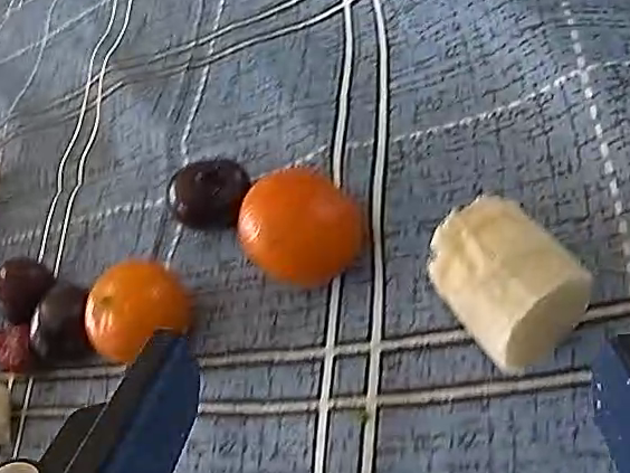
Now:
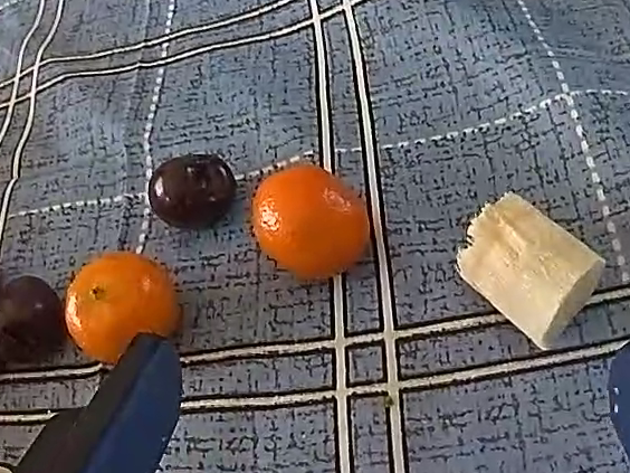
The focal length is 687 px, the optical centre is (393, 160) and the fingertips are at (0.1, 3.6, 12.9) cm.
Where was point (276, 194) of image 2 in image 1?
[259, 202]
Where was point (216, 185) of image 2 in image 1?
[227, 189]
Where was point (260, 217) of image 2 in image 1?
[242, 225]
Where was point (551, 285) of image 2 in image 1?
[508, 305]
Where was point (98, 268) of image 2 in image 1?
[110, 277]
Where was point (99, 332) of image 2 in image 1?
[107, 338]
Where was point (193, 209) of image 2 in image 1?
[206, 214]
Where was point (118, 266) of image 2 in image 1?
[128, 274]
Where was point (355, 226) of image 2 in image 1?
[343, 230]
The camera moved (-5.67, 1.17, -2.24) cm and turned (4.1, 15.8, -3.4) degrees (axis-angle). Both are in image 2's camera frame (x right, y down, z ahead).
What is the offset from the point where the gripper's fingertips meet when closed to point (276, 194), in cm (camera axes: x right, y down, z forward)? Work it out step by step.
Match in image 1: (259, 202)
Lens distortion: small
Corrected for the turn = (259, 202) rotated by (-4.1, -15.8, 3.4) degrees = (39, 244)
Shift in x = 39 - 276 = -237 px
Pixels from centre = 39 - 393 = -354 px
Depth = (focal length * move right - pixels from centre * move ahead) / shift = (687 * (-5.67) - (-354) * (-2.24)) / (-237) = (-3895.29 - 792.96) / (-237) = -4688.25 / (-237) = 19.8 cm
Right of the camera = (x - centre x) * depth / focal length = (276 - 393) * 19.8 / 687 = -3.4 cm
Down from the camera = (y - centre y) * depth / focal length = (194 - 160) * 19.8 / 687 = 1.0 cm
Offset = (right, down, depth) - fingertips = (-3.4, 1.0, 19.8) - (0.1, 3.6, 12.9) = (-3.5, -2.6, 6.9) cm
Between the fingers? no
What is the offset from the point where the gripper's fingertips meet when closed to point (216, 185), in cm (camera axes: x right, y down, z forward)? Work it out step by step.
Match in image 1: (227, 189)
Lens distortion: small
Corrected for the turn = (227, 189) rotated by (-4.1, -15.8, 3.4) degrees = (1, 228)
Shift in x = 1 - 216 = -215 px
Pixels from centre = 1 - 393 = -392 px
Depth = (focal length * move right - pixels from centre * move ahead) / shift = (687 * (-5.67) - (-392) * (-2.24)) / (-215) = (-3895.29 - 878.08) / (-215) = -4773.37 / (-215) = 22.2 cm
Right of the camera ≈ -5.9 cm
Down from the camera ≈ 0.8 cm
Offset = (right, down, depth) - fingertips = (-5.9, 0.8, 22.2) - (0.1, 3.6, 12.9) = (-6.0, -2.8, 9.3) cm
Between the fingers? no
